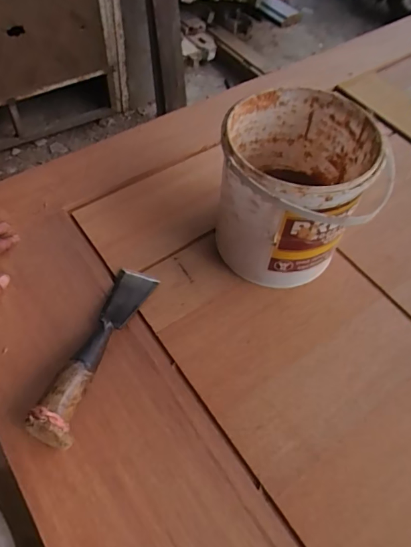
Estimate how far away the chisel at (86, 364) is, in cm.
50.2
